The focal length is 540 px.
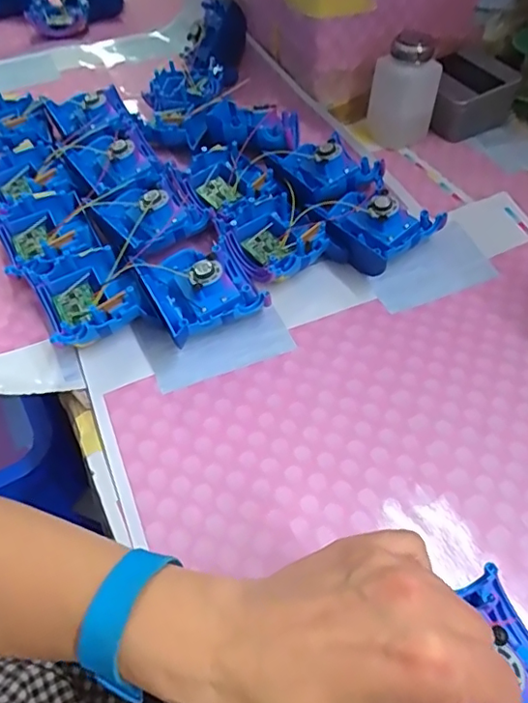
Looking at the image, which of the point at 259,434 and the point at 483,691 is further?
the point at 259,434

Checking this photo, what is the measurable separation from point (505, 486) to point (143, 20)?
2.949 ft

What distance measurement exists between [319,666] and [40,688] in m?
0.33

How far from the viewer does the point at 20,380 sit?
39.7 centimetres

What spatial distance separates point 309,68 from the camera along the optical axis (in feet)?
1.79

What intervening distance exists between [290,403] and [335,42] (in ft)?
1.28

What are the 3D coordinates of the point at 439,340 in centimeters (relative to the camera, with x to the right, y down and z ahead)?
(13.8, -0.9, 42.2)

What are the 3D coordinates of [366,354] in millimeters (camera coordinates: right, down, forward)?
(78, 3, 414)

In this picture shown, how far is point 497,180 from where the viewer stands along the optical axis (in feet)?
1.81

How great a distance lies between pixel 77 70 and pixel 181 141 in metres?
0.26

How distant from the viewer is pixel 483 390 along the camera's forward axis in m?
0.39

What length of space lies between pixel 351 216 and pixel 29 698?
46.5cm

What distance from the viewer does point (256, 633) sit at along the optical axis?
202 millimetres

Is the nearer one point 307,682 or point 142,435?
point 307,682

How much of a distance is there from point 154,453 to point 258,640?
0.18m

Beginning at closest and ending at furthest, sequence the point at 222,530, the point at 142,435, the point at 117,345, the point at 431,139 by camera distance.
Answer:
the point at 222,530
the point at 142,435
the point at 117,345
the point at 431,139

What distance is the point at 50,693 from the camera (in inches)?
16.15

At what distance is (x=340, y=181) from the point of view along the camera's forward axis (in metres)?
0.49

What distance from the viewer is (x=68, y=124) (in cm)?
59.1

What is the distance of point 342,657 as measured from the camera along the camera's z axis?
188 mm

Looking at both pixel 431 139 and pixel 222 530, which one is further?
pixel 431 139

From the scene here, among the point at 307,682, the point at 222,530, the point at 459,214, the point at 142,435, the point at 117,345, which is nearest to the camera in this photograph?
the point at 307,682

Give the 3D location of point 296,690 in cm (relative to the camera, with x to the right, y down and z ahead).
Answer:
(1.1, 11.9, 18.8)
